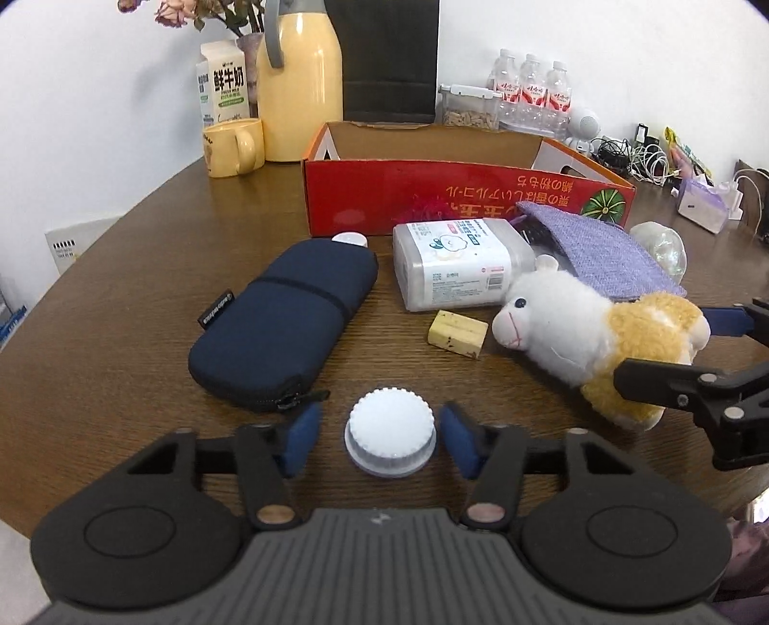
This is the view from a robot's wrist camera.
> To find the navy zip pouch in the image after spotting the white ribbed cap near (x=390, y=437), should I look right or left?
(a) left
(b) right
a
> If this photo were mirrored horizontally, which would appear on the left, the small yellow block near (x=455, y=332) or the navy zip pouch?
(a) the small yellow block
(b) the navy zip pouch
a
